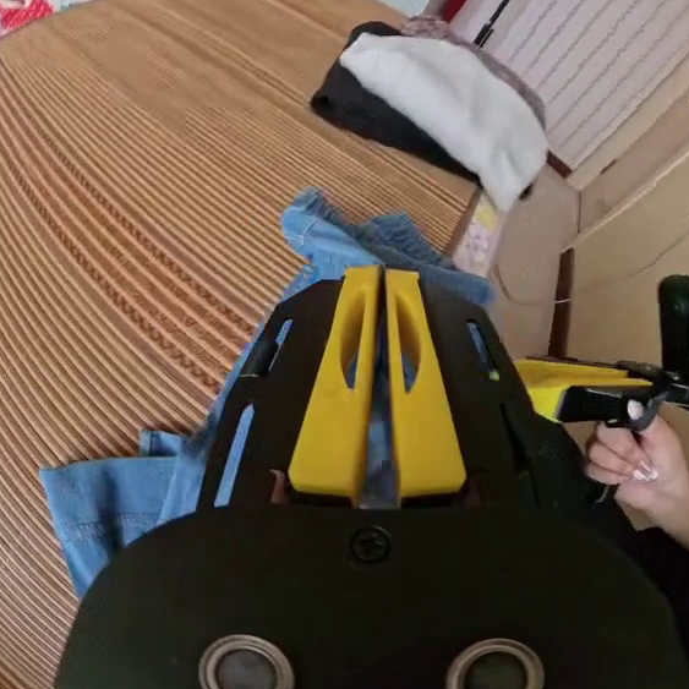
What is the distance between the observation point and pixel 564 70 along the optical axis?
1.55 metres

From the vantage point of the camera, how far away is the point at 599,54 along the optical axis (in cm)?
132.1

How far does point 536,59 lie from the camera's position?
157.9cm

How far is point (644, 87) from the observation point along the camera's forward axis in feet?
4.30

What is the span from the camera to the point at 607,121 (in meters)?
1.67

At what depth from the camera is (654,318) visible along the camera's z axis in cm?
87.0

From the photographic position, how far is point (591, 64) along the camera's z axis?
140.7 centimetres

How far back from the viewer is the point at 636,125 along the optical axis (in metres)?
1.52

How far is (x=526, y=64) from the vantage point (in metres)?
1.64
